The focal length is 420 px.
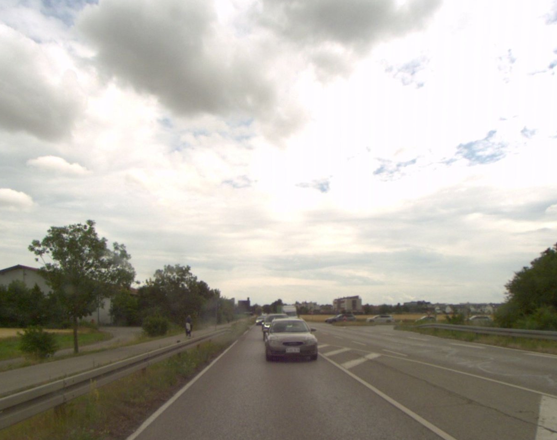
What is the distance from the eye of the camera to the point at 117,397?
7.15m

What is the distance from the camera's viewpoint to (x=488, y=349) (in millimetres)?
17015

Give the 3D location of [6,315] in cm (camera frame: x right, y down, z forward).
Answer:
(-3587, 1236, 5287)

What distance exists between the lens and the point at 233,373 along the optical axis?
38.2 ft

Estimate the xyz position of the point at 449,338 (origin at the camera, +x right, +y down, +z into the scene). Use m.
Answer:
(9.77, 6.75, 23.64)

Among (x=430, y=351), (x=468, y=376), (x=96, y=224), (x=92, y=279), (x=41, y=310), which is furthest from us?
(x=41, y=310)

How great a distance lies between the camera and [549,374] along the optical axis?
10.0m

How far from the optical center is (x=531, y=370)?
10.8 m

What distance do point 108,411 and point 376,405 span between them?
178 inches

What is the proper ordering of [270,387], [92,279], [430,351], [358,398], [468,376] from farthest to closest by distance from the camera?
[92,279] > [430,351] > [468,376] > [270,387] > [358,398]

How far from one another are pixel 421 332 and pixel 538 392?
2307 centimetres

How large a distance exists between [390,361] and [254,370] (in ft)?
15.2

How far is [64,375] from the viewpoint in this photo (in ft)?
39.4

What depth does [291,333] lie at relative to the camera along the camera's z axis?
53.9ft

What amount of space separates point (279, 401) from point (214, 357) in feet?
27.4

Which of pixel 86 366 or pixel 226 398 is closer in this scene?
pixel 226 398

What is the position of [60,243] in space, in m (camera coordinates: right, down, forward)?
(-10.65, 1.19, 20.42)

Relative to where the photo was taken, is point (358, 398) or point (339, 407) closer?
point (339, 407)

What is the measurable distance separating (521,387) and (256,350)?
12.4 m

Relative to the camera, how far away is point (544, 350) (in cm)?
1471

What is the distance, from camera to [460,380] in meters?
9.41

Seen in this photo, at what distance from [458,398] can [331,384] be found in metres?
2.86

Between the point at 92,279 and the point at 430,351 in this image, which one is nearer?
the point at 430,351
